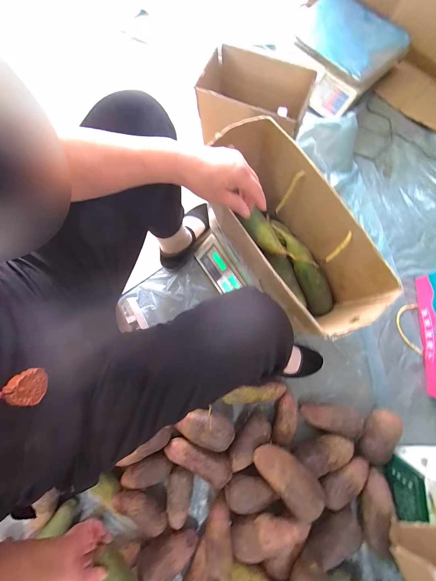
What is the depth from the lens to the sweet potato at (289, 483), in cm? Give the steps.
Opposite edges: (262, 445), (320, 515)
Actual span parallel to the image plane ≈ 20.6 cm
Apparent span = √((320 − 262)² + (515 − 445)²) = 91 px
Focal length ≈ 230 px
Depth = focal length × actual span ÷ apparent span = 230 × 20.6 ÷ 91 = 52.1 cm
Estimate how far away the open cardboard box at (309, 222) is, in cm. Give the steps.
Opposite edges: (219, 133), (364, 327)
Actual span parallel to the image plane ≈ 47.1 cm
Apparent span = √((364 − 219)² + (327 − 133)²) = 242 px
Depth = focal length × actual span ÷ apparent span = 230 × 47.1 ÷ 242 = 44.8 cm
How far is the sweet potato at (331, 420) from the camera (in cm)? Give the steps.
Opposite edges: (299, 409), (363, 427)
Actual span parallel to the image plane ≈ 17.4 cm
Apparent span = √((363 − 299)² + (427 − 409)²) = 66 px
Depth = focal length × actual span ÷ apparent span = 230 × 17.4 ÷ 66 = 60.6 cm
